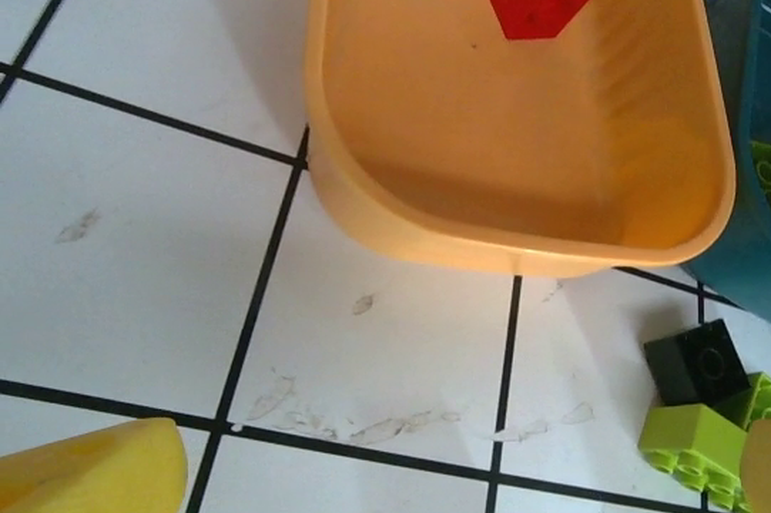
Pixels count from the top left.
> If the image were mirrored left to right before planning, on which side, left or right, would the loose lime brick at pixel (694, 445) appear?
left
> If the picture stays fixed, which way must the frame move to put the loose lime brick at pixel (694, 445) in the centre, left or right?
right
